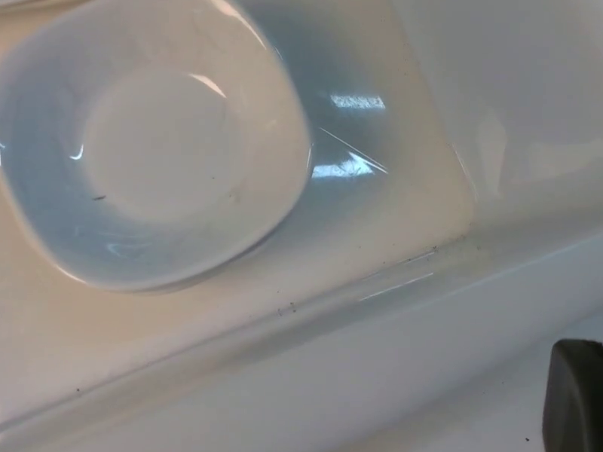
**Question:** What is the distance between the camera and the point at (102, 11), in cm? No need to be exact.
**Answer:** 30 cm

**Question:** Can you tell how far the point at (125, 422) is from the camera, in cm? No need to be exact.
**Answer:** 19 cm

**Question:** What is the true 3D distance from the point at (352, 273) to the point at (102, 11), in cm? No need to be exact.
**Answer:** 16 cm

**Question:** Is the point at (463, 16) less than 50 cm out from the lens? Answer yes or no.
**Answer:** yes

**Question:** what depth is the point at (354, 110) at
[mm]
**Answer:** 346 mm

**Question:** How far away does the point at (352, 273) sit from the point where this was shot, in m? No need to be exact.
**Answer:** 0.33 m

